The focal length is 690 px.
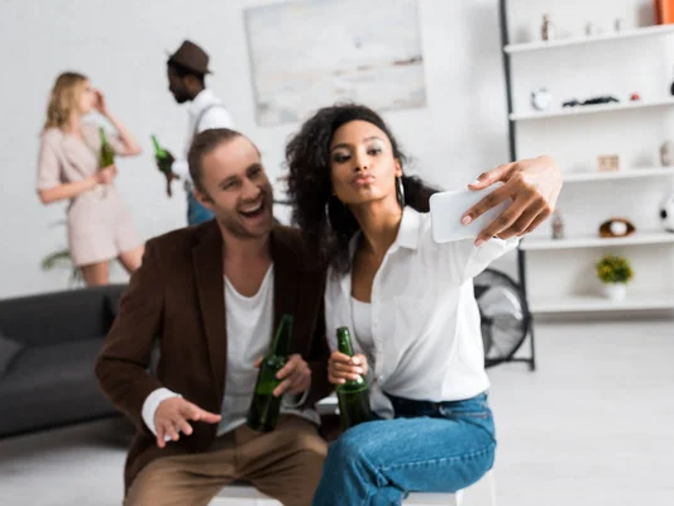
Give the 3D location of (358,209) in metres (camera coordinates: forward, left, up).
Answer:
(1.59, -0.05, 0.10)

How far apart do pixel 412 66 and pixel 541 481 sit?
2.84m

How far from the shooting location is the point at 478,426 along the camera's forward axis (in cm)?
147

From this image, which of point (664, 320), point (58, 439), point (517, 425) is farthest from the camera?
point (664, 320)

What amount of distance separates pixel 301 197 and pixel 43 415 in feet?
5.85

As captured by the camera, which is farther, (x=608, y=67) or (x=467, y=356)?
(x=608, y=67)

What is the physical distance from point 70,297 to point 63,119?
1492 mm

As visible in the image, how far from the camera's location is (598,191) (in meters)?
4.20

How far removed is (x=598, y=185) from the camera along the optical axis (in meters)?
4.19

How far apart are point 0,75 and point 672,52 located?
15.1ft

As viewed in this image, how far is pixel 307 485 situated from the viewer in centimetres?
157

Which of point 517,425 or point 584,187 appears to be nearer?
point 517,425

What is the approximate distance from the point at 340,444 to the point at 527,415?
169cm

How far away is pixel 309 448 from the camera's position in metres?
1.61

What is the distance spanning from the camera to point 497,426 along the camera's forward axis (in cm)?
275

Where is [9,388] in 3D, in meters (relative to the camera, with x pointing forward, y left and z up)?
(2.81, 1.33, -0.55)

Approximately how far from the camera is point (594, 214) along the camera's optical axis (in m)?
4.23

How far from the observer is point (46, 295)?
3.60m

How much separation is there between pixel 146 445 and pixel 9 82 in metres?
4.35

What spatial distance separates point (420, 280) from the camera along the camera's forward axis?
1.48 metres

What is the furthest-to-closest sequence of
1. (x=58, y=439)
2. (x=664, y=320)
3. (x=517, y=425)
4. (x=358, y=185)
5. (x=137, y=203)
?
(x=137, y=203), (x=664, y=320), (x=58, y=439), (x=517, y=425), (x=358, y=185)

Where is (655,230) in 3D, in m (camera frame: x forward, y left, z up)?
(4.12, -1.92, 0.13)

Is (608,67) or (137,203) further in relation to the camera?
(137,203)
